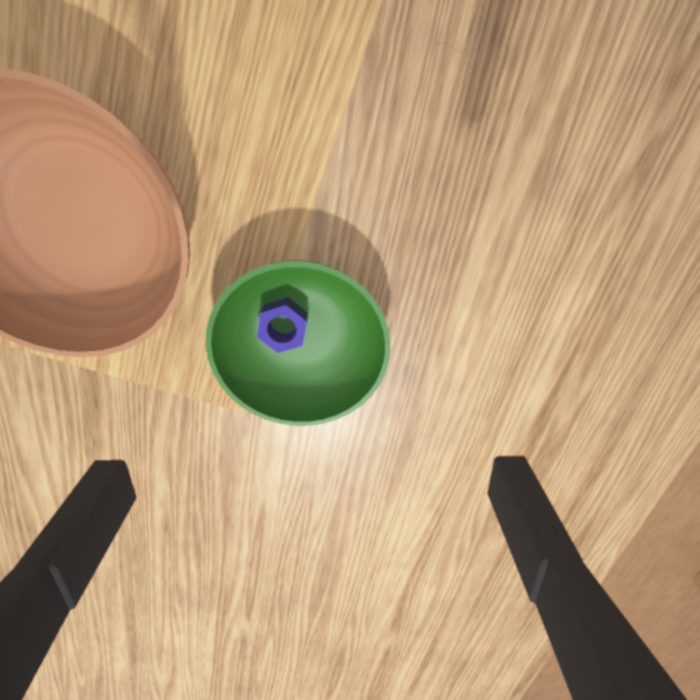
Q: lateral offset of the bowl at pixel column 83, row 224 from the end effector's fingertips. (in centimeters)
A: Left 12.4 centimeters
Q: how much to move the arm left or right and up or down so it lines up with point column 61, row 271
(in centimeters)
A: Left 14.2 centimeters; up 2.7 centimeters
Q: How far across, left or right, is point column 390, row 481 from the jaws, in centimeters?
A: Right 4.3 centimeters
Q: Project the fingertip-to-nut at pixel column 281, row 338 vector onto the approach axis: how long is it, in centimeters?
A: 12.2 centimeters
Q: How much should the hand move in the plane normal to the approach direction to point right at point column 580, row 225, in centimeters?
A: Right 14.0 centimeters; up 4.8 centimeters
Q: In gripper-forward terms, how far away is the bowl at pixel column 308, row 371 from the tips, in centimeters?
A: 13.0 centimeters
